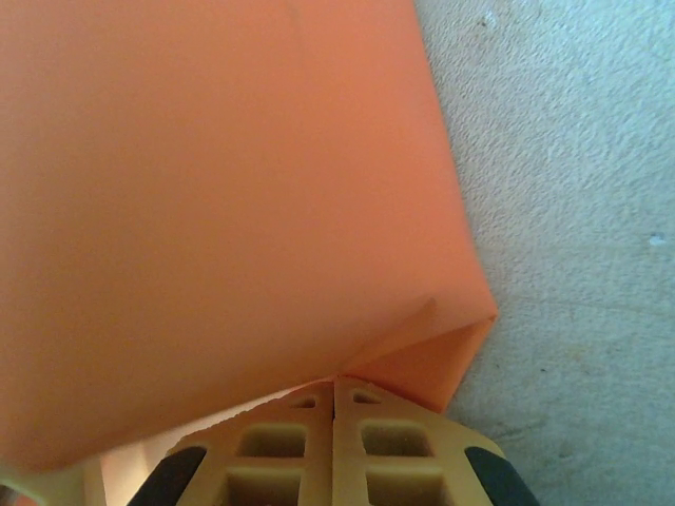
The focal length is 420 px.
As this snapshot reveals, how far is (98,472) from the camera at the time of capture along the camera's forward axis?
8.2 cm

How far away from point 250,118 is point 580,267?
0.060 metres

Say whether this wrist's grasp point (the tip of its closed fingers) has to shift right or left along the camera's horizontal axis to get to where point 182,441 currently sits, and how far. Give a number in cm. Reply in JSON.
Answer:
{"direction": "left", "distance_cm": 2.5}

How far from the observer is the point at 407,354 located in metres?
0.079

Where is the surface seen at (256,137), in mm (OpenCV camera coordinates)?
(-14, -20, 73)

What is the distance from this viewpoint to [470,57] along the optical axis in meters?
0.072

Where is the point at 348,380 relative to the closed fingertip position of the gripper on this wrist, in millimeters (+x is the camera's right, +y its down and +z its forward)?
(2, -6, -5)

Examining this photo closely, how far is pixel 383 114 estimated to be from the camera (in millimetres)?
74

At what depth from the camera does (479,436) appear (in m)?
0.067

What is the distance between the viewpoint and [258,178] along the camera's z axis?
7.3cm

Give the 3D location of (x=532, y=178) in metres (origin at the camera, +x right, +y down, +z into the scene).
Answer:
(0.032, -0.012, 0.067)

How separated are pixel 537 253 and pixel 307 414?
0.159ft

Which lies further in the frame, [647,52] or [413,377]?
[413,377]

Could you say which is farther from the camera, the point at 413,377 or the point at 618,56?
the point at 413,377

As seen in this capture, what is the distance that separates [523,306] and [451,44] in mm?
48

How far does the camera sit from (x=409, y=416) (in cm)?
7.4

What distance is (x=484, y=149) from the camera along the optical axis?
7.2 centimetres

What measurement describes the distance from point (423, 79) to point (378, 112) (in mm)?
11

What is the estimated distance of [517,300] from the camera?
0.070m

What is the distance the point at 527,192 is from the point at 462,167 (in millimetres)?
12

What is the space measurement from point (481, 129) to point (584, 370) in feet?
0.140

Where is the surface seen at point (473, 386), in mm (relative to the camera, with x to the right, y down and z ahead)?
(25, 25, 76)

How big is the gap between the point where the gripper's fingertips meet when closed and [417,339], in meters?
0.029
